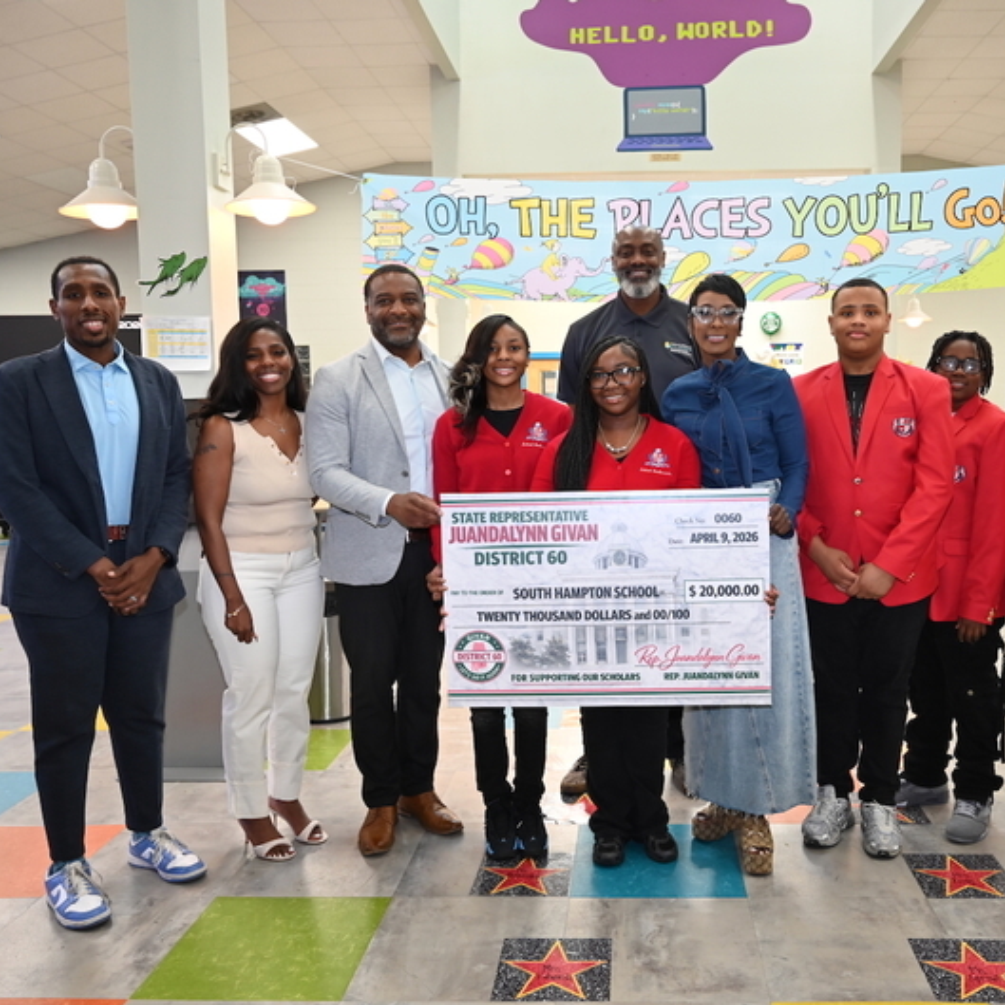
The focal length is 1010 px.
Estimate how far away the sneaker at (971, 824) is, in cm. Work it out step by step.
Edges: (947, 821), (991, 821)
Real span across the line of sight ≈ 13.2 cm
Apparent span = 991 − 947 = 44 px
Depth = focal length × real span ÷ apparent span = 1010 × 13.2 ÷ 44 = 303.0 cm
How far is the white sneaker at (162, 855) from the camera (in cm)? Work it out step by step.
Edges: (129, 838), (205, 872)
Real span across the line of sight ≈ 24.2 cm
Apparent span = √((205 − 129)² + (872 − 838)²) = 83 px
Depth = focal length × real span ÷ apparent span = 1010 × 24.2 ÷ 83 = 294.5 cm
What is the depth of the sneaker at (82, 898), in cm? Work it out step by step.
Edges: (57, 863), (91, 928)
Real span across the line of sight ≈ 19.6 cm
Apparent span = √((91 − 57)² + (928 − 863)²) = 73 px
Depth = focal length × real span ÷ apparent span = 1010 × 19.6 ÷ 73 = 271.2 cm
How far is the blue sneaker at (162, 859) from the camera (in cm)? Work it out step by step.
Edges: (129, 838), (205, 872)
Real span across the line of sight ≈ 24.2 cm
Apparent span = √((205 − 129)² + (872 − 838)²) = 83 px
Depth = focal length × real span ÷ apparent span = 1010 × 24.2 ÷ 83 = 294.5 cm
